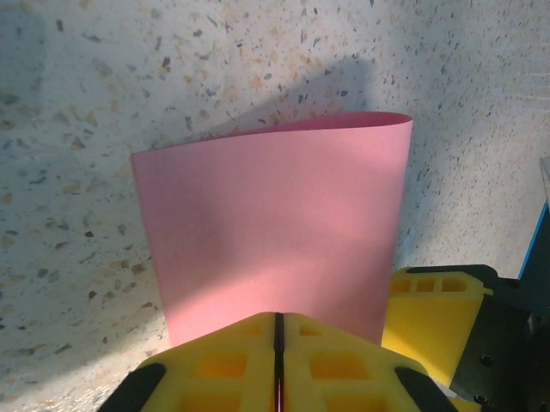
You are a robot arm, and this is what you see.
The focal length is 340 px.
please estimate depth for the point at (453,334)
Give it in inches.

5.5

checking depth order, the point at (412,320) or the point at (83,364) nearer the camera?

point at (83,364)

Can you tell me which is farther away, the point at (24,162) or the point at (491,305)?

point at (491,305)

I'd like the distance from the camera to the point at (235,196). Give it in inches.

3.8

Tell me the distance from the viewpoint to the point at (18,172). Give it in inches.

2.5

